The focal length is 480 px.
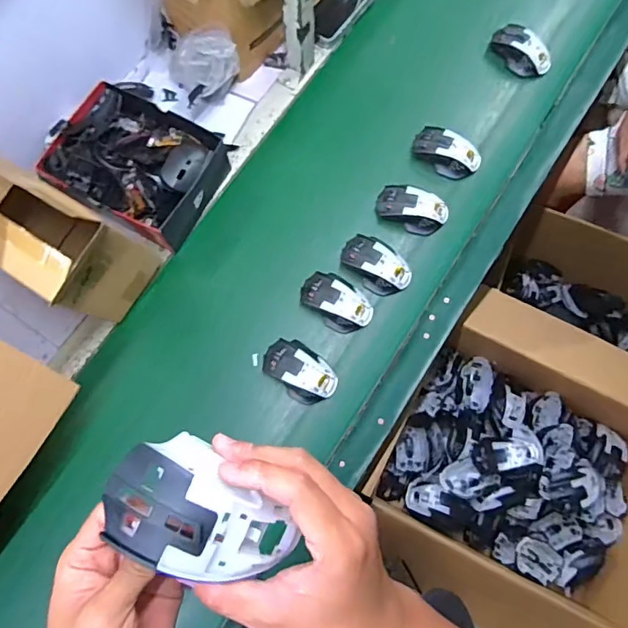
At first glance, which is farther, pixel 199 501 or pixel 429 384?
pixel 429 384

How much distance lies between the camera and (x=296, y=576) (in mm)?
270

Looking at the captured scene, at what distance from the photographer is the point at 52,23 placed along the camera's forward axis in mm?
722

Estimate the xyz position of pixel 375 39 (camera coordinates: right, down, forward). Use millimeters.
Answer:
(119, -525, 921)

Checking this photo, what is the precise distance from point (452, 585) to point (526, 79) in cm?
95.4

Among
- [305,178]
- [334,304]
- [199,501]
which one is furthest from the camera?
[305,178]

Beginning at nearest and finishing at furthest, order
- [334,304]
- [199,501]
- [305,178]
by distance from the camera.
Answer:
[199,501], [334,304], [305,178]

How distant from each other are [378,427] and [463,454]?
291 millimetres

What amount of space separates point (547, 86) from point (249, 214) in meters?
0.59

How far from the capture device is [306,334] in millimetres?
777

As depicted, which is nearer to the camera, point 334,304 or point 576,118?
point 334,304

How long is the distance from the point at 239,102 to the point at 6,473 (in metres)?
0.70

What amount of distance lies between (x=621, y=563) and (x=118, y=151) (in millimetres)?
1148

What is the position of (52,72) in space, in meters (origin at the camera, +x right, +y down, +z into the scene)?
(-0.414, -0.383, 0.761)

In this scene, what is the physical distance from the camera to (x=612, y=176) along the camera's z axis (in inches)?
41.68

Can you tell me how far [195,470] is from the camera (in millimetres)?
268

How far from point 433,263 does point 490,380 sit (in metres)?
0.33

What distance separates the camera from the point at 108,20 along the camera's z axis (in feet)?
2.57

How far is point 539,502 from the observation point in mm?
934

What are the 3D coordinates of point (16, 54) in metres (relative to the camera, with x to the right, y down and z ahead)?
(-0.437, -0.381, 0.705)

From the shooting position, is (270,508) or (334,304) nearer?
(270,508)

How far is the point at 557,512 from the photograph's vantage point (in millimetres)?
943

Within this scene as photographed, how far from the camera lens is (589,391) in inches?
37.87
